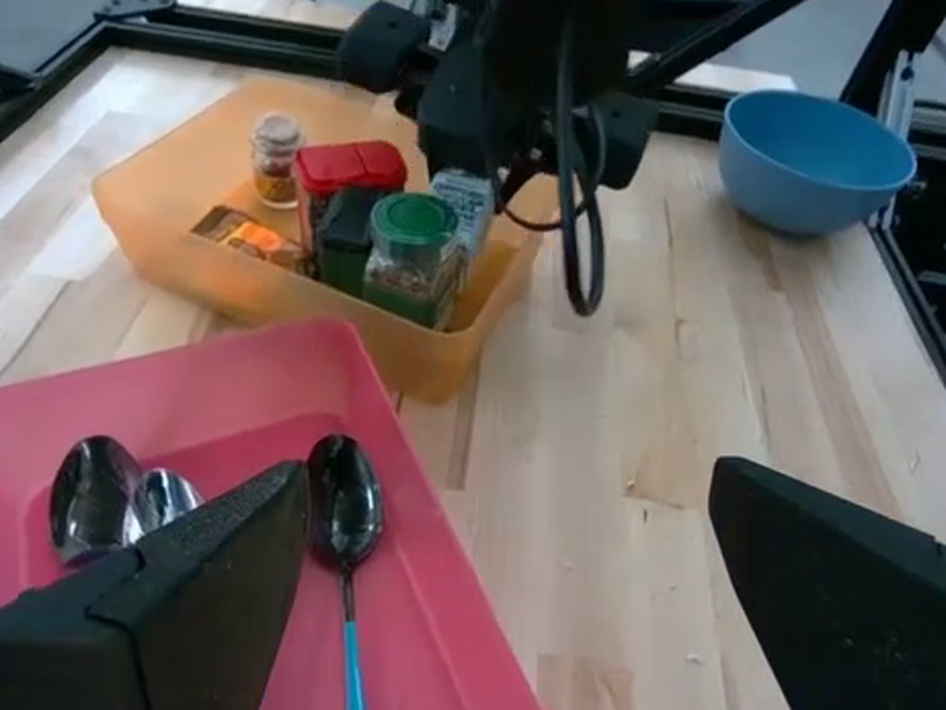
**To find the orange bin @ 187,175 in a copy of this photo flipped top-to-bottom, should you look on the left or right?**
left

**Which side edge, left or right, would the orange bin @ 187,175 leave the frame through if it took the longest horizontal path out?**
right

